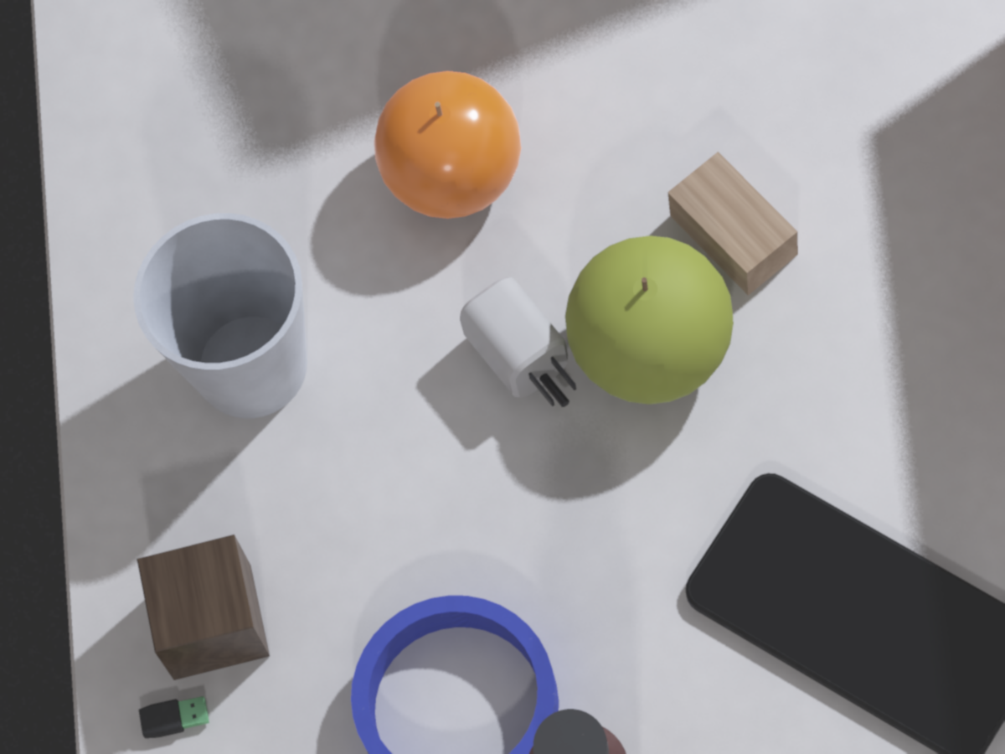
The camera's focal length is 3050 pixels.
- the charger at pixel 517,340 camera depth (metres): 1.41
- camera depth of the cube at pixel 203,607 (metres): 1.36
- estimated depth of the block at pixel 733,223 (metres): 1.43
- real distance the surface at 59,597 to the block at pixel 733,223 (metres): 0.83
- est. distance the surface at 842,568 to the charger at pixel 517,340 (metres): 0.18
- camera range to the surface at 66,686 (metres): 2.09
